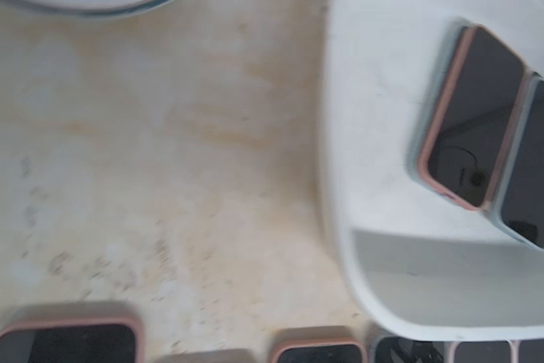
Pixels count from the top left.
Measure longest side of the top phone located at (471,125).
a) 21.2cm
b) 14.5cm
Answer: b
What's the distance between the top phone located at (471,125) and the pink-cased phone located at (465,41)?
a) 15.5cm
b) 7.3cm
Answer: b
